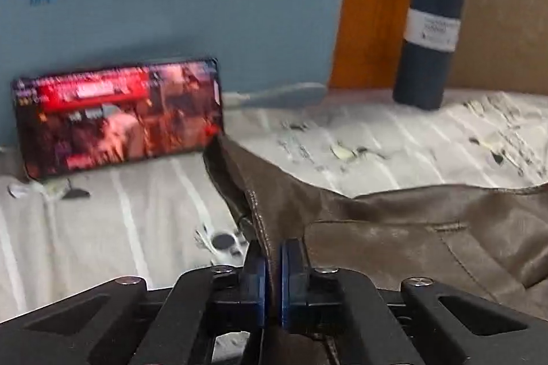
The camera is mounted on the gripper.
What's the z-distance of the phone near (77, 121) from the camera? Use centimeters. 28.1 centimeters
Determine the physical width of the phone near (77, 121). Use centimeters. 7.0 centimeters
